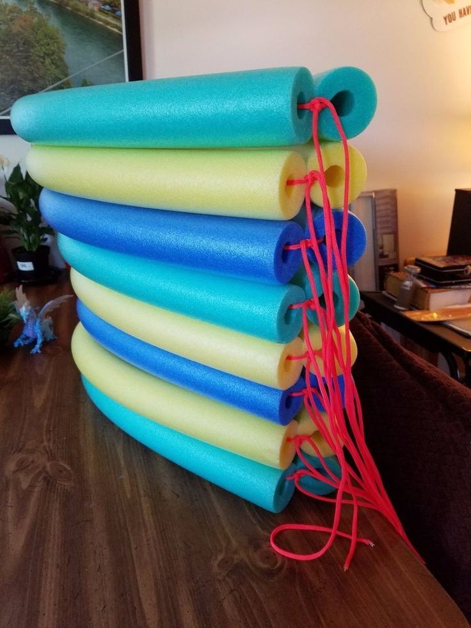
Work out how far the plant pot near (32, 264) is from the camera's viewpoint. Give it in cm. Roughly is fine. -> Somewhere near 157 centimetres.
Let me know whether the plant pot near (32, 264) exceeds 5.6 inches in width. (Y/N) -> N
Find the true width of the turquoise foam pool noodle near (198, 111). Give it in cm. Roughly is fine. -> 6 centimetres wide.
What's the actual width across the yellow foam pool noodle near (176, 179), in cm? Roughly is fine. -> 6 centimetres
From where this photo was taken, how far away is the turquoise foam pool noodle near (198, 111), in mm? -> It's about 638 millimetres away.
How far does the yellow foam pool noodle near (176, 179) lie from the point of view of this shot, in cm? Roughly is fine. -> It's about 68 centimetres away.
